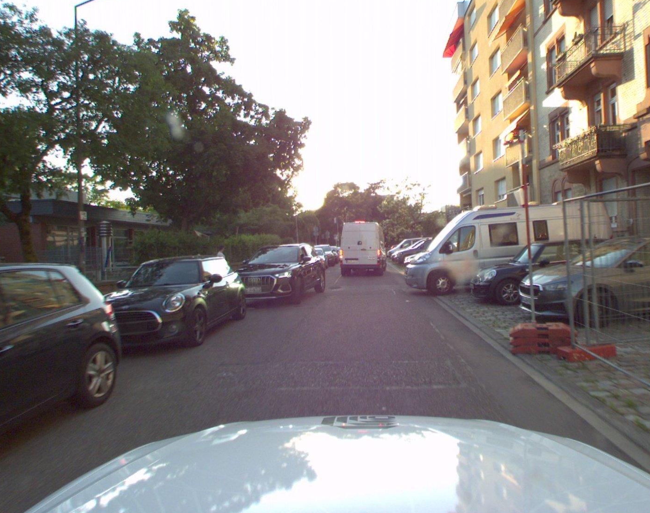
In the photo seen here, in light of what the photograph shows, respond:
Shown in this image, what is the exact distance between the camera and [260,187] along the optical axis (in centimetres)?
2790

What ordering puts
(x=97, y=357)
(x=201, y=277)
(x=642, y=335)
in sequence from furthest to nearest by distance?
(x=201, y=277)
(x=642, y=335)
(x=97, y=357)

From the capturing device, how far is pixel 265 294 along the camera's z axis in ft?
37.5

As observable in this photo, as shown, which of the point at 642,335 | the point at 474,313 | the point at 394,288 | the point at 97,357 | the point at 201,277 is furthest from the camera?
the point at 394,288

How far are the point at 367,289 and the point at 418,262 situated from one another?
201 cm

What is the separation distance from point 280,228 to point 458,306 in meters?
45.2

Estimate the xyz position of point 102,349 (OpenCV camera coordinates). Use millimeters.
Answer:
(-2278, 945, 4844)

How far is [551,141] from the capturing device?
2057 cm

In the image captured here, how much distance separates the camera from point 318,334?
24.2ft

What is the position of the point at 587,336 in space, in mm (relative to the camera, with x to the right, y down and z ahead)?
(3793, 1143, 6281)

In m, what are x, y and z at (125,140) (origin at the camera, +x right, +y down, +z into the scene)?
(-5.26, -3.05, 12.29)

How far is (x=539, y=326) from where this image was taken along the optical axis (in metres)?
5.97

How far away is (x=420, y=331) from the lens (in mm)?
7518

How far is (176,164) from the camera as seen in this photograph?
19.8 metres

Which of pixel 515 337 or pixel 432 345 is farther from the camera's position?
pixel 432 345

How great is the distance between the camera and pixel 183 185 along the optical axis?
22.3 meters

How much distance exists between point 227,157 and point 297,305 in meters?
10.7

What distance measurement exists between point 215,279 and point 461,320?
182 inches

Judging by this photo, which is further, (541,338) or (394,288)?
(394,288)

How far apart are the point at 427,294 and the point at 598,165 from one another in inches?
306

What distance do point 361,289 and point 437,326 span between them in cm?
657

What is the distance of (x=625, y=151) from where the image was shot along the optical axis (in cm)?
1442

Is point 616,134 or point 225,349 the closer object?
point 225,349
